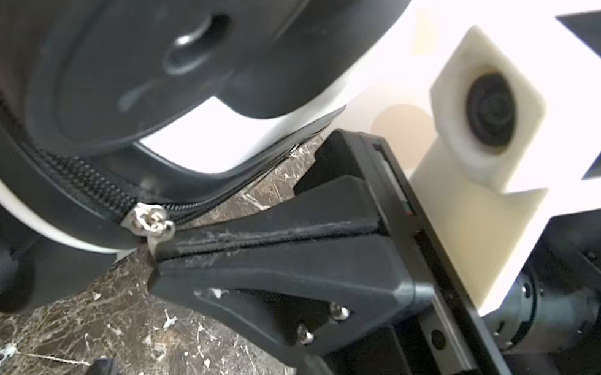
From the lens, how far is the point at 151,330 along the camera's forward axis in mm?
249

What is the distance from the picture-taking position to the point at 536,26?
0.110 meters

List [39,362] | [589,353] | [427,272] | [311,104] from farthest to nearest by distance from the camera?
[589,353], [39,362], [427,272], [311,104]

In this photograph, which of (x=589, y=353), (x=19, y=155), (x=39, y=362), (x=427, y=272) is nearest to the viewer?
(x=19, y=155)

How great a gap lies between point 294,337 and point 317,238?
1.56 inches

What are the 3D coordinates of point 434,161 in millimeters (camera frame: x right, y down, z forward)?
(45, -10, 163)

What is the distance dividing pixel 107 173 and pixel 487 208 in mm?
113

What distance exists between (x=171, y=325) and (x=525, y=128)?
0.228m

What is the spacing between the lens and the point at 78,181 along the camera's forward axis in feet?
0.336

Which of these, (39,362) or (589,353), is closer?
(39,362)

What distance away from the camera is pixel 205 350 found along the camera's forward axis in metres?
0.279

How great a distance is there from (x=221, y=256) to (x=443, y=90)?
80mm

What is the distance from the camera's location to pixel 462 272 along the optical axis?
0.160m

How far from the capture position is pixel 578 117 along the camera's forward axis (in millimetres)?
100

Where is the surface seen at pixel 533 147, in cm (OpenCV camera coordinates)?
(4.9, -0.9, 10.4)

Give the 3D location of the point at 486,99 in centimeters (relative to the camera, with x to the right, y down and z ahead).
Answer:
(4.4, -2.1, 11.4)

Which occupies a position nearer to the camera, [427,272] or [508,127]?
[508,127]

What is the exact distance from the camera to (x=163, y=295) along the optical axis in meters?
0.133

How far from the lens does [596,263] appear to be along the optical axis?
7.49 inches

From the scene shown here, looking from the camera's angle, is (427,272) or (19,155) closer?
(19,155)

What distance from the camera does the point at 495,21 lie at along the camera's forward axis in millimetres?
111

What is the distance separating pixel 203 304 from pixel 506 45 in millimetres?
112
